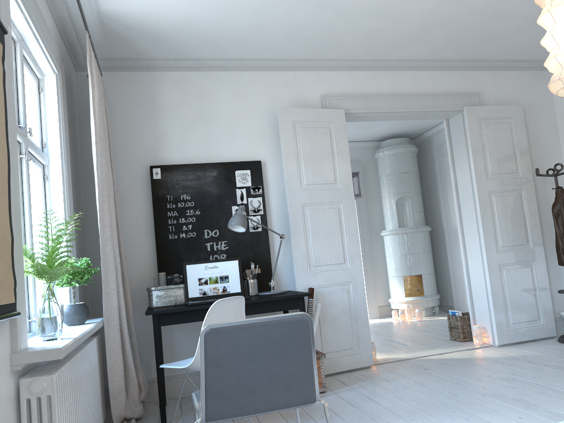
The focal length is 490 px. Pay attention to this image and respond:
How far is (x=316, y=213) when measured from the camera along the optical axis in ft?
14.0

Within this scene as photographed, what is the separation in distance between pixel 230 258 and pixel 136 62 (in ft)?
5.99

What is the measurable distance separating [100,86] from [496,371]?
3.67 metres

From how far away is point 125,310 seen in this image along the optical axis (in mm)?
3641

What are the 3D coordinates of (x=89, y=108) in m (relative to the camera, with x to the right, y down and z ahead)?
(-1.60, -0.93, 4.06)

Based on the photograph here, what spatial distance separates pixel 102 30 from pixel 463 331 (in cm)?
436

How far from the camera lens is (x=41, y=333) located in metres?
2.14

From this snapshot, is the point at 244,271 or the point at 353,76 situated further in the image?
the point at 353,76

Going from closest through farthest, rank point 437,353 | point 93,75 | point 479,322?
point 93,75 < point 437,353 < point 479,322

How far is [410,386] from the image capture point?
359 centimetres

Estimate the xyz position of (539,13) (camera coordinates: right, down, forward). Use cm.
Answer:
(212, -171, 402)

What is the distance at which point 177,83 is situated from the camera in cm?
426

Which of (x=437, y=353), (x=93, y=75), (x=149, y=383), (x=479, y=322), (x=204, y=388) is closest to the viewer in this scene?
(x=204, y=388)

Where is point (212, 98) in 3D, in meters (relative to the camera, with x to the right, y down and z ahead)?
(-0.62, -1.08, 4.32)

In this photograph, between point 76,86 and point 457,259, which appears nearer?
point 76,86

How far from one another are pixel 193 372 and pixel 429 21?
346cm

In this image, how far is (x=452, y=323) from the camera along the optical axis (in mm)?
5212

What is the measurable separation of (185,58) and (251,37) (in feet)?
2.11

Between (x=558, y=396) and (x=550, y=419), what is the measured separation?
47 cm

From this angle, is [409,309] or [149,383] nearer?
[149,383]

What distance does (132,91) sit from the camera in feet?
13.6

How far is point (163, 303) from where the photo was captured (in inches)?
144

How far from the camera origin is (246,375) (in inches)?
70.9
